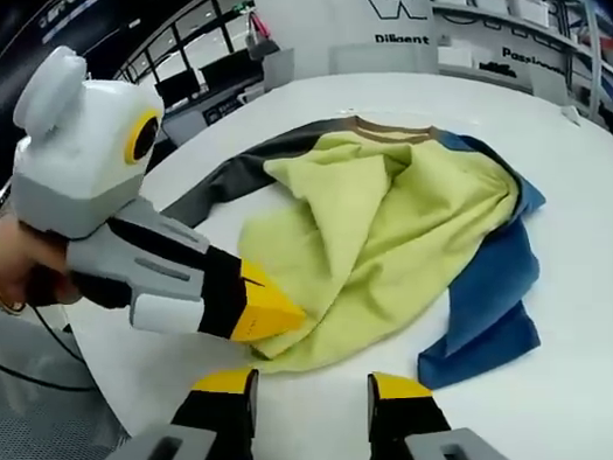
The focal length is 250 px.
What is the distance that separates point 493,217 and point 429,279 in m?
0.079

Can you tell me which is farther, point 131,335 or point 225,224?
point 225,224

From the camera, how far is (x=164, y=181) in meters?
0.450

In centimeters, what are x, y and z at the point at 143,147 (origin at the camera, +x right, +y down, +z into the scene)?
(-7.5, -4.1, 9.2)

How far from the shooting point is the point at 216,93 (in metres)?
1.975

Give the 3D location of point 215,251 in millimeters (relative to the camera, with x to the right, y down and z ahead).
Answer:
(-54, 12, 140)

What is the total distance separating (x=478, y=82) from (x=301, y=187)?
0.957 metres

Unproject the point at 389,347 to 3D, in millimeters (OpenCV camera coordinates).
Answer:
(50, 68, 128)

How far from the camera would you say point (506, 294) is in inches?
4.32

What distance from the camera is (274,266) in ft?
0.590

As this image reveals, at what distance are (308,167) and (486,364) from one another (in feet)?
0.676

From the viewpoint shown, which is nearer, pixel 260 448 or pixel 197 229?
pixel 260 448

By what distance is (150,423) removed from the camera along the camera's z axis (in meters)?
0.113

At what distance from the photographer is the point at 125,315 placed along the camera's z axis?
200 millimetres

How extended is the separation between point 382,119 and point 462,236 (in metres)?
0.306

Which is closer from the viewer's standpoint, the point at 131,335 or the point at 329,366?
the point at 329,366

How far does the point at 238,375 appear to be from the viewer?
0.094 meters

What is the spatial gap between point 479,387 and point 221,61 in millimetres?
3918

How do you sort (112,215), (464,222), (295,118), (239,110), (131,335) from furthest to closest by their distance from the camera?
(239,110) > (295,118) > (131,335) > (464,222) > (112,215)

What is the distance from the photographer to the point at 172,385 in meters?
0.136

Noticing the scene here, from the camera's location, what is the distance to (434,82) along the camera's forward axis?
0.617m

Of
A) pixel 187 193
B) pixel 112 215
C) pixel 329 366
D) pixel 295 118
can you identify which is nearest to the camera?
pixel 112 215
